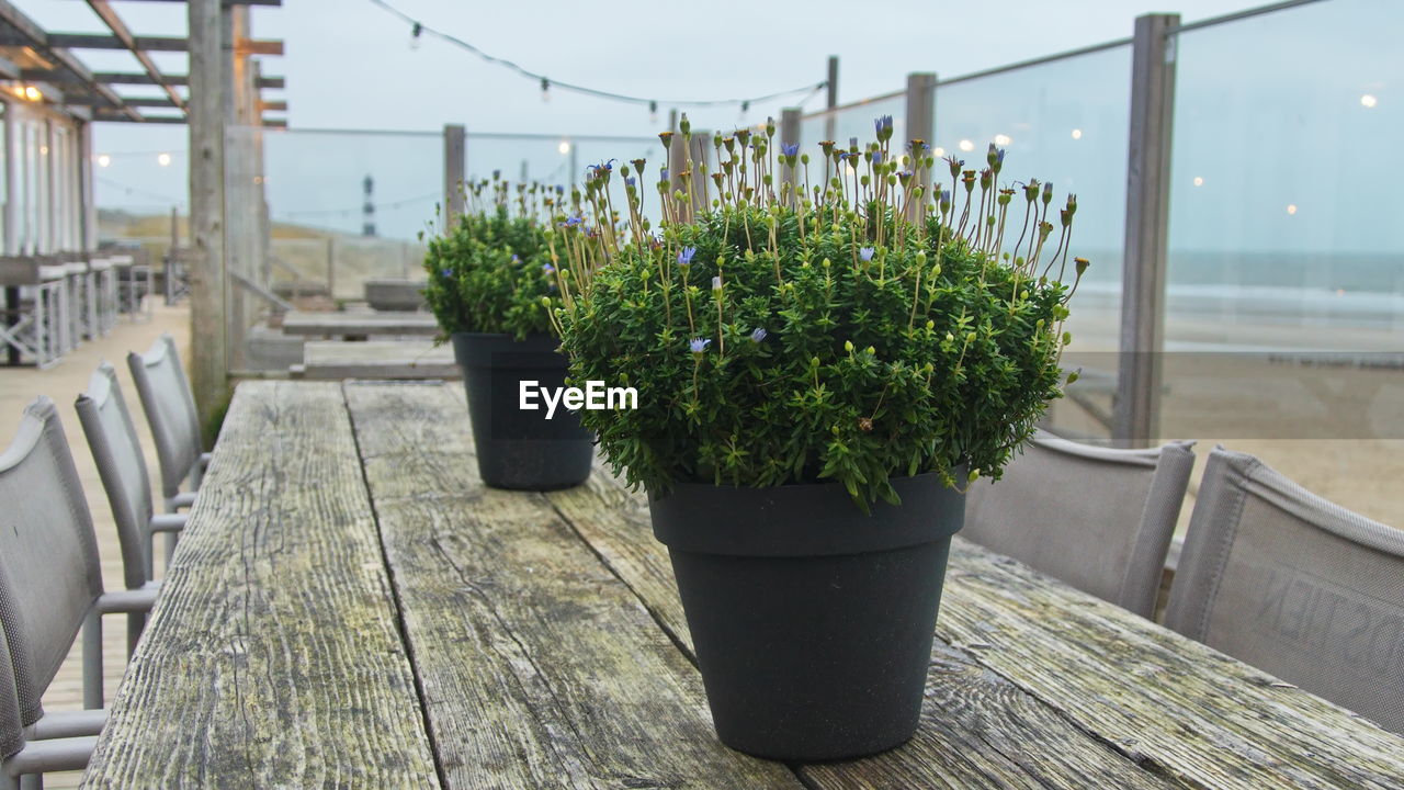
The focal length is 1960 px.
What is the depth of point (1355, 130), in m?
4.617
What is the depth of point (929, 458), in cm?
215.3
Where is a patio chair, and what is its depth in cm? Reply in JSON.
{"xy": [125, 483], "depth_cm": 356.6}
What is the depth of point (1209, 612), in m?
2.751
